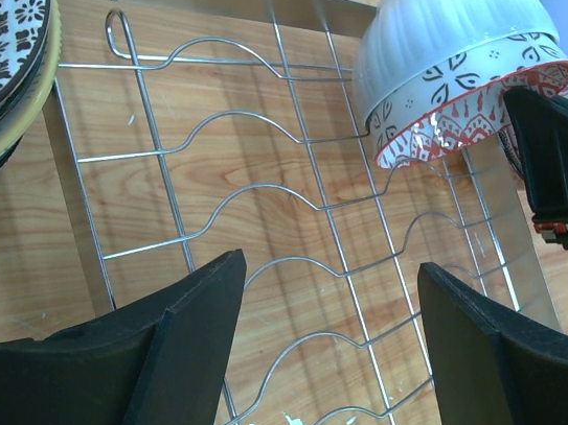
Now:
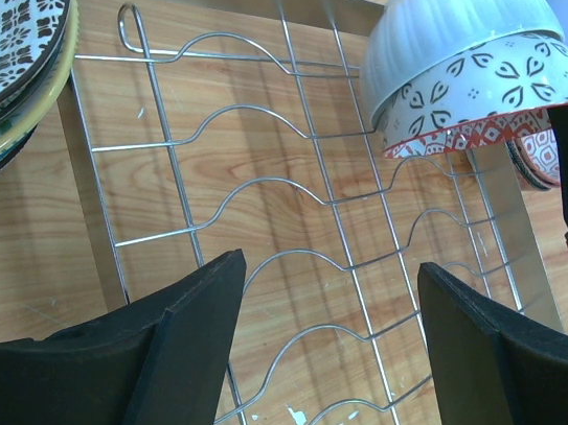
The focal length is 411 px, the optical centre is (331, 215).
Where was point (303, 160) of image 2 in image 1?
[298, 164]
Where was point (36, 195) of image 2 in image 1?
[24, 206]
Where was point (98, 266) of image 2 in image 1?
[90, 277]
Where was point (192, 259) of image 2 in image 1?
[185, 267]
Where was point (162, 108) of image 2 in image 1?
[152, 115]
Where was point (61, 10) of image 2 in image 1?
[40, 22]
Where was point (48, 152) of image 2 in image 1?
[36, 162]
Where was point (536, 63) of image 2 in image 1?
moved
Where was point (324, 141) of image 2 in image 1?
[318, 145]
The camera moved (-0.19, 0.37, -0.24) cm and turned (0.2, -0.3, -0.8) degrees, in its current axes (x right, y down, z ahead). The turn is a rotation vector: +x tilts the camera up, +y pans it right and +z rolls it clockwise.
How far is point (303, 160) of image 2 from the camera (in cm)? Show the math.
In image 1: (298, 164)
Lens distortion: small
With the camera's turn undone = (298, 164) rotated by (-0.2, 0.3, 0.8) degrees = (301, 165)
Disparity in y = 165 − 160 = 5 px, too small to triangulate
Depth ≈ 28.2 cm
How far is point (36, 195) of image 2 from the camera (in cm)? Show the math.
In image 1: (24, 206)
Lens distortion: small
With the camera's turn undone = (24, 206) rotated by (-0.2, 0.3, 0.8) degrees = (28, 203)
Disparity in x = 28 − 36 = -8 px, too small to triangulate
Depth ≈ 17.9 cm
